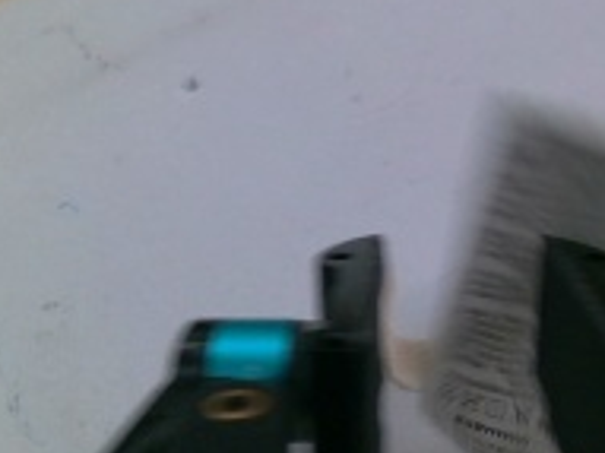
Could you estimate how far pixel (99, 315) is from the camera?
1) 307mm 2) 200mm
2)
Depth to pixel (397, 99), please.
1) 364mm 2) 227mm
2)
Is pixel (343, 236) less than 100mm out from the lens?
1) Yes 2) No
2)
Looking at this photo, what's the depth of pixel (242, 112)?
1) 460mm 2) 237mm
2)
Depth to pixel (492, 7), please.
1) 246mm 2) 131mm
1)
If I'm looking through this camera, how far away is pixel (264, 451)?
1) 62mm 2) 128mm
1)
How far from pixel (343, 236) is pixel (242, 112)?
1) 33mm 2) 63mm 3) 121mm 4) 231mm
2)
